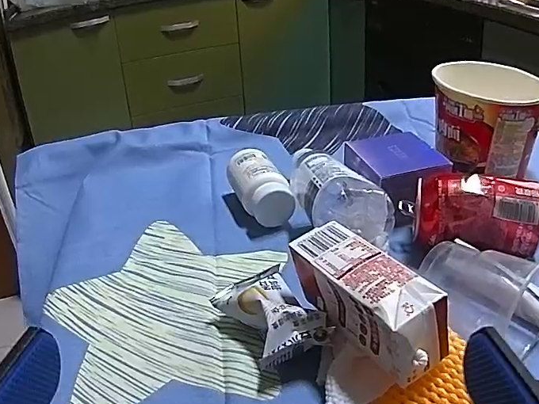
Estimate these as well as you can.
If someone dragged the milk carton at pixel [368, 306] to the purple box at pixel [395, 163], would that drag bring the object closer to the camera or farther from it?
farther

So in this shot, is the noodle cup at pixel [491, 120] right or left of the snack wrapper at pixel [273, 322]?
right

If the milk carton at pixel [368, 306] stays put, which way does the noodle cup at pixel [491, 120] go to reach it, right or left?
left

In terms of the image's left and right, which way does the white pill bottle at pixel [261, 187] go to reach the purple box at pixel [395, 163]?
right

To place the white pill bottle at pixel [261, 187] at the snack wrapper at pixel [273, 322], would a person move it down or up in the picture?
down

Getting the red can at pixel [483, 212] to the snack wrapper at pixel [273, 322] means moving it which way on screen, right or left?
left

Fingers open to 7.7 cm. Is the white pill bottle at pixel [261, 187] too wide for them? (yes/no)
no

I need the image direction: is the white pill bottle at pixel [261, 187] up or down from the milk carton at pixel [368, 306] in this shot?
up

